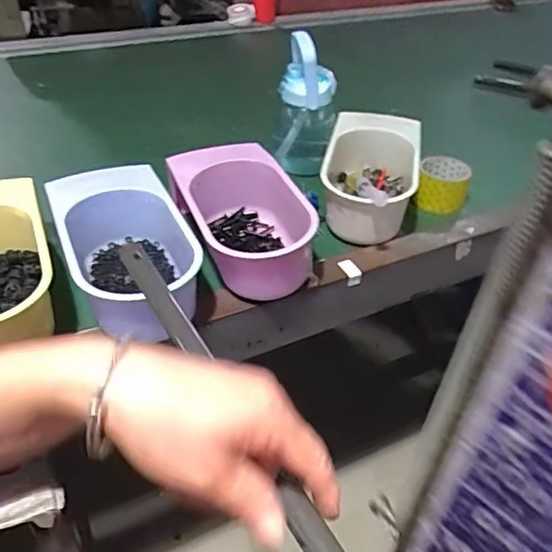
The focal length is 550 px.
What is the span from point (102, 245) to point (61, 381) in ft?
1.619

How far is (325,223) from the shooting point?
82.2 cm

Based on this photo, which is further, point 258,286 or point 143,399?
point 258,286

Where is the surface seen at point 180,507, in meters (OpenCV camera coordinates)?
(-0.218, 0.529, 1.273)

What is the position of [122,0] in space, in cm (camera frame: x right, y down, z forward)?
(-32.4, -58.4, 120.4)

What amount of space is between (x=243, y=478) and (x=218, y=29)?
3.708 ft

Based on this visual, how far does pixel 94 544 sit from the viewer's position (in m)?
1.223

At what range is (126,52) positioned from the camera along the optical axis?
1174 millimetres

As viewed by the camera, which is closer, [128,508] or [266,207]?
[266,207]

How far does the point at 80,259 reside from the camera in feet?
2.369

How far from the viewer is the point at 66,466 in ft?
4.016

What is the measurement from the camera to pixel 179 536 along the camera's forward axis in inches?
48.41

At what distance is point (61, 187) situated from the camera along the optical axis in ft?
2.374

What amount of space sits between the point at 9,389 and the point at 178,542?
108.0 cm

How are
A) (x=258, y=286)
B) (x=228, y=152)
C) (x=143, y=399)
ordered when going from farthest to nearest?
(x=228, y=152)
(x=258, y=286)
(x=143, y=399)

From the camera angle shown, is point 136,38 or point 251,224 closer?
point 251,224

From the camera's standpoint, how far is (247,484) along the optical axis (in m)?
0.280

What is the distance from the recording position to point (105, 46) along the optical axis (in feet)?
3.814

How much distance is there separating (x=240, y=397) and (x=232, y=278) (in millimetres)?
388

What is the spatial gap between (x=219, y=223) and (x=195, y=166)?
84 millimetres

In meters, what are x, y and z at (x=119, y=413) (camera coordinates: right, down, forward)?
(-0.074, 0.065, 0.267)

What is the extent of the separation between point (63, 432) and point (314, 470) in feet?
0.440

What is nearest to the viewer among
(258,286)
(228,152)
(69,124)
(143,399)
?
(143,399)
